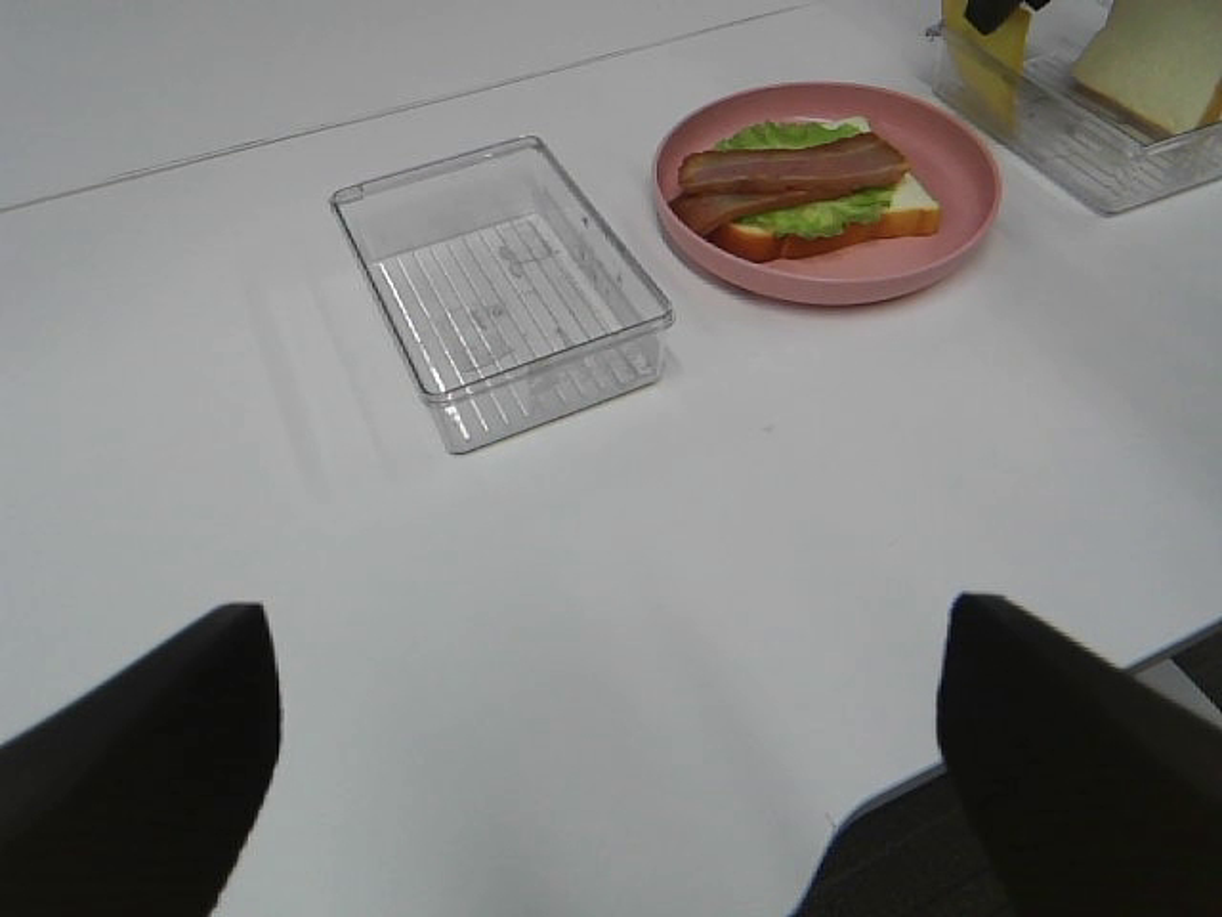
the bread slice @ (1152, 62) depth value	627 mm
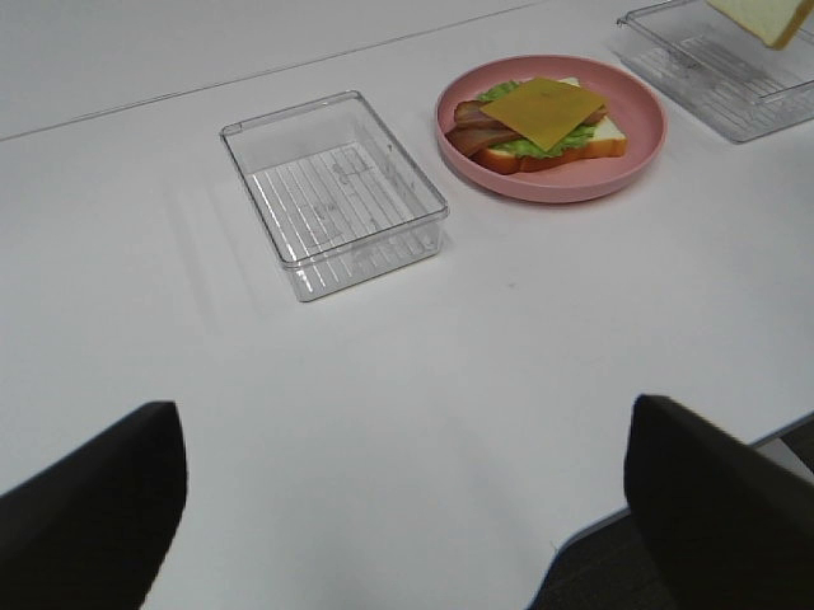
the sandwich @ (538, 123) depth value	558 mm
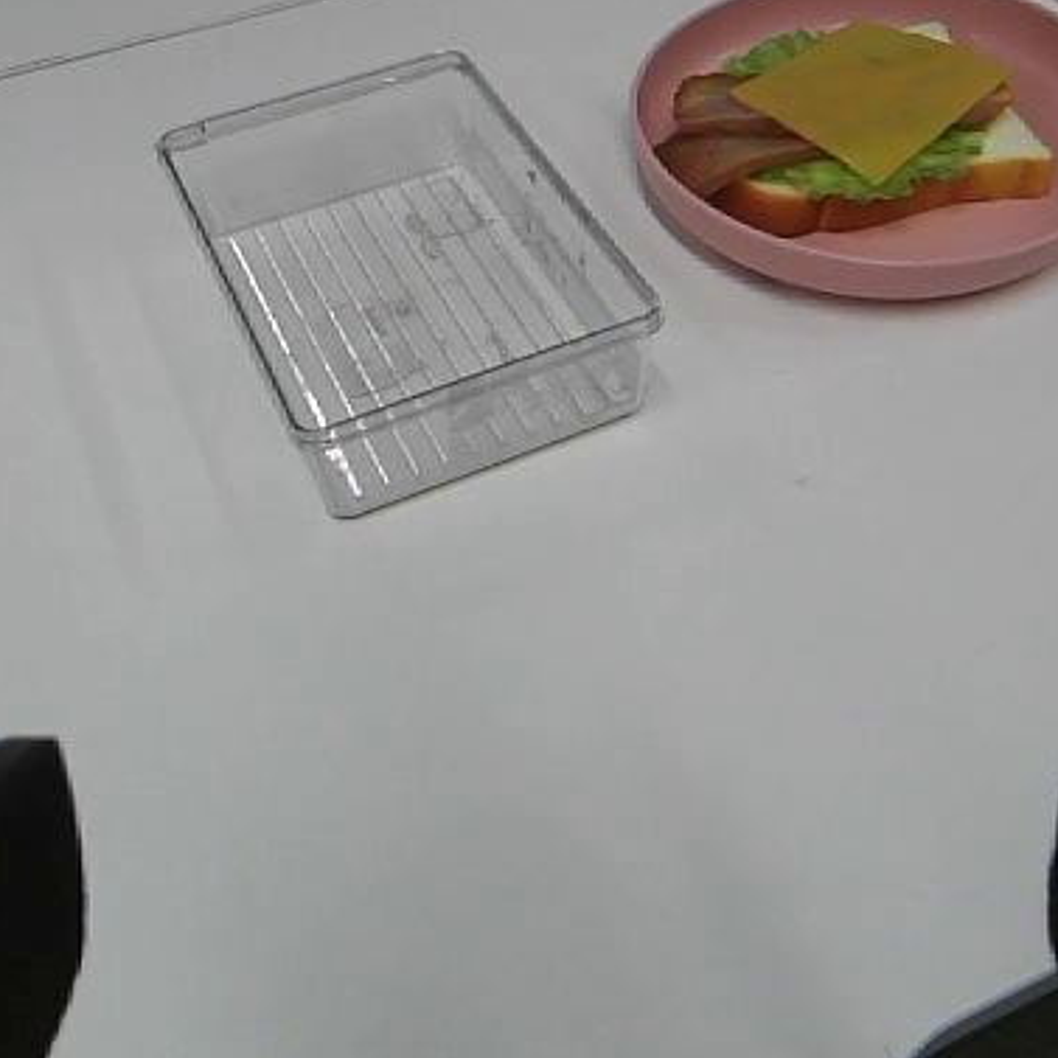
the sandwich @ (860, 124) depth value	558 mm
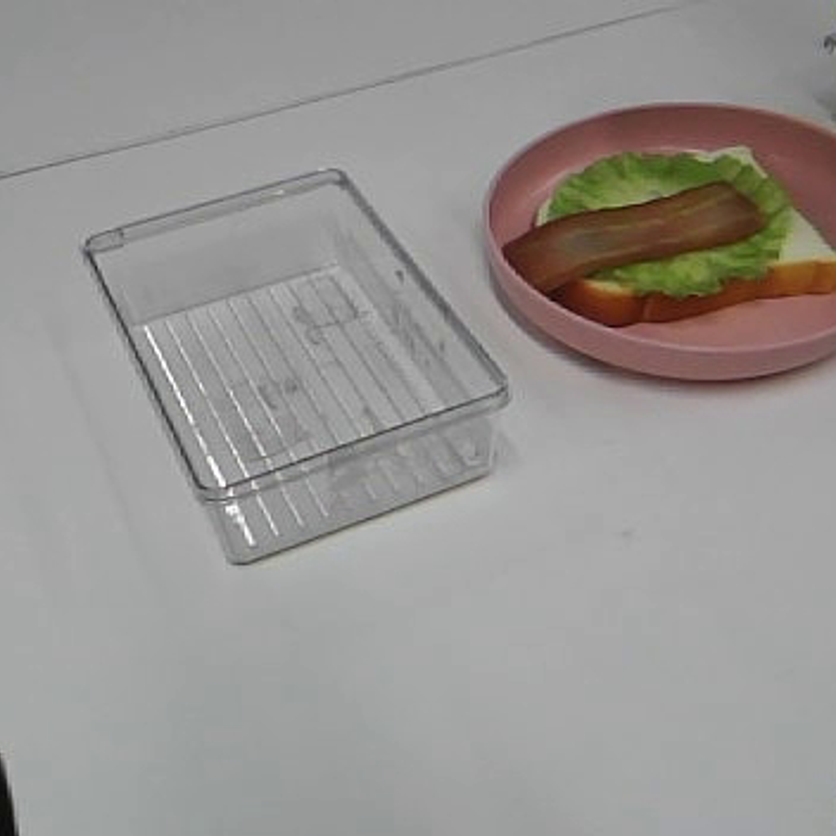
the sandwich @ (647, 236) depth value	562 mm
